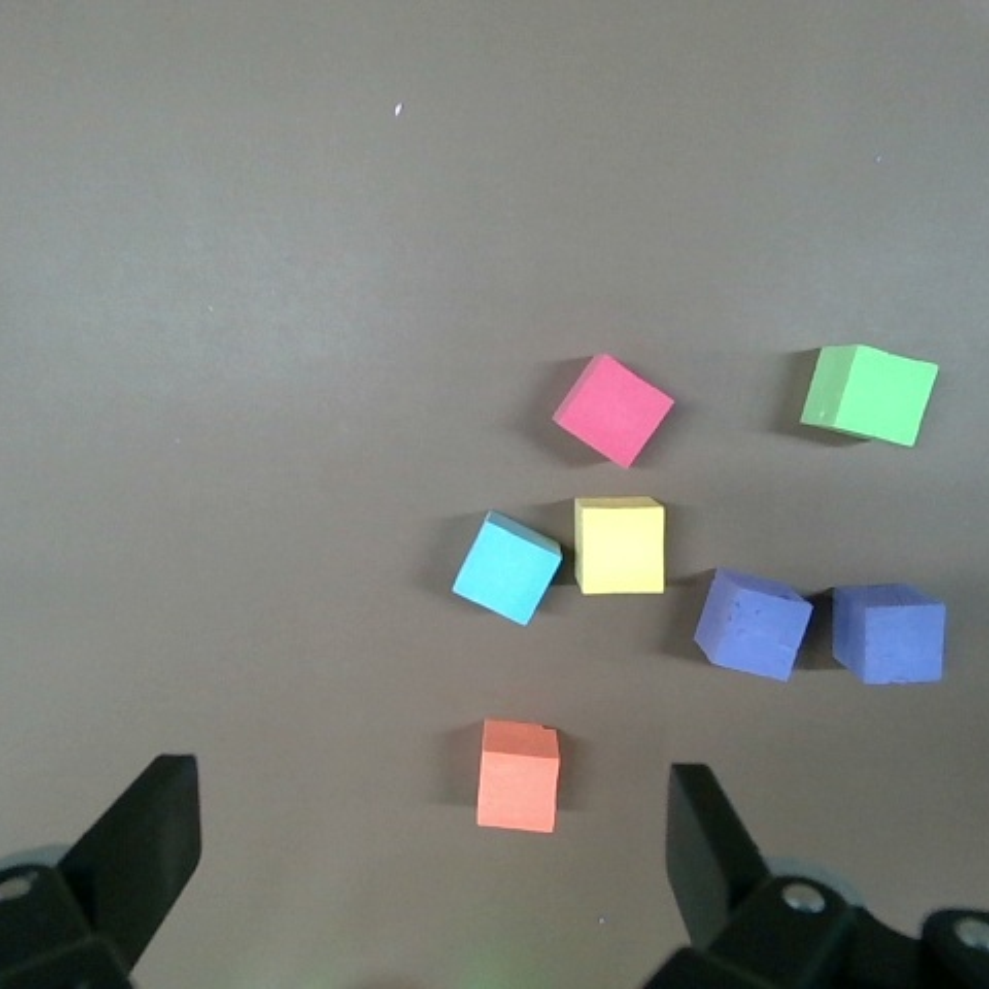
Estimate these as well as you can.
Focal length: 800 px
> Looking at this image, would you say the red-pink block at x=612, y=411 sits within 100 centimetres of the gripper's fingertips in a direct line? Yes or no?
yes
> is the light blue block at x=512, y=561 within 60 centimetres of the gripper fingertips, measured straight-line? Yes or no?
yes
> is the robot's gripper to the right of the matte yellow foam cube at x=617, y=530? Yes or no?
no
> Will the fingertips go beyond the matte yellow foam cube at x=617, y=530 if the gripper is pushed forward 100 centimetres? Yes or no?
yes
